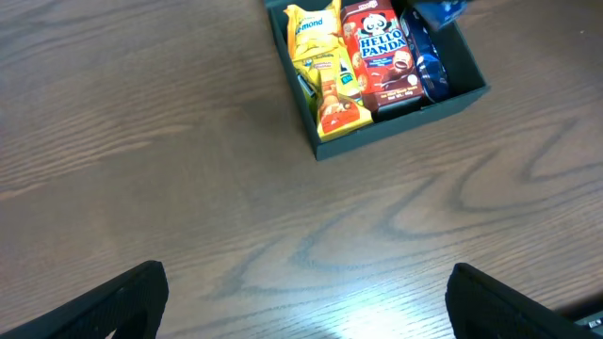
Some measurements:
<question>what's the in-plane offset to the blue Cadbury Dairy Milk bar seen at (x=431, y=72) from the tool tip's line
I need it in millimetres. No need to be exact. Use signs: + is right and down.</question>
<answer>(+159, -15)</answer>
<question>In the direction the gripper is pointing, how far off is the blue Cadbury Dairy Milk bar seen at (x=431, y=72) (millimetres)? No need to be exact.</question>
<answer>324</answer>
